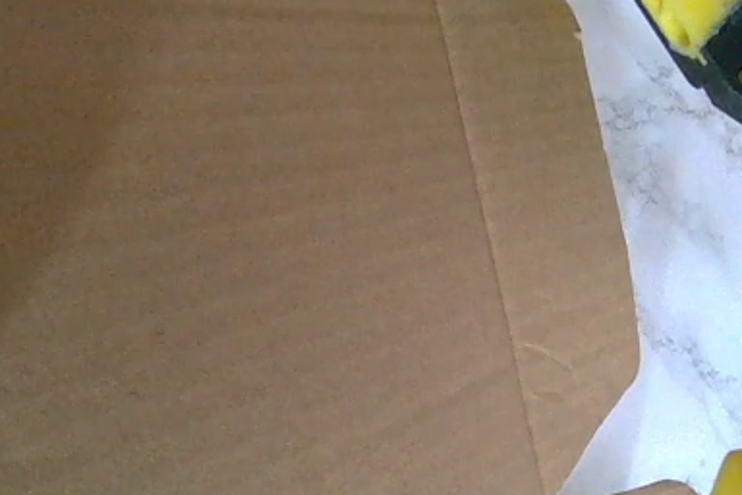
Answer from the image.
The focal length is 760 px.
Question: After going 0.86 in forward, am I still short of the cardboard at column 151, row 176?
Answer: yes

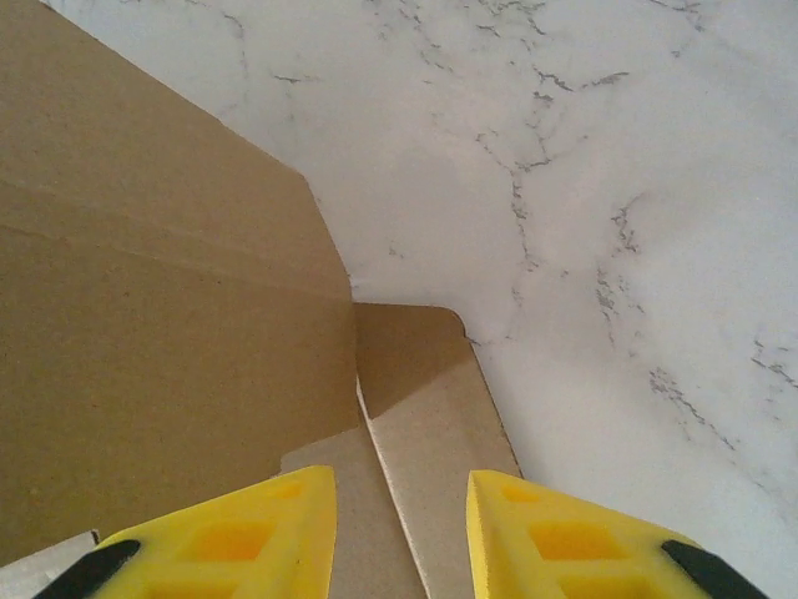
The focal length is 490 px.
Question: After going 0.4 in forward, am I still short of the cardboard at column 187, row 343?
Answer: yes

